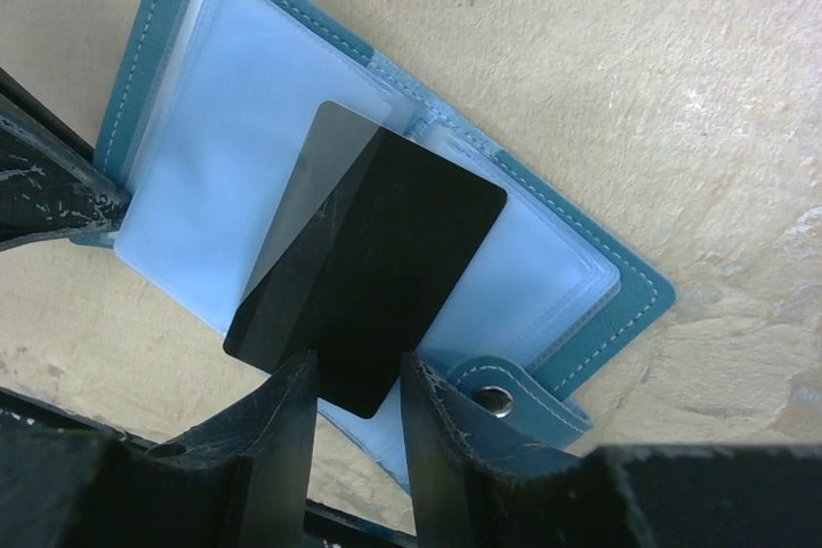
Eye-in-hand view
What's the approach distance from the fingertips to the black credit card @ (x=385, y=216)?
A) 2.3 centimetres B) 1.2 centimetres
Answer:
A
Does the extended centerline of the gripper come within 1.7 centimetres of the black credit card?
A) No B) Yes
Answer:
A
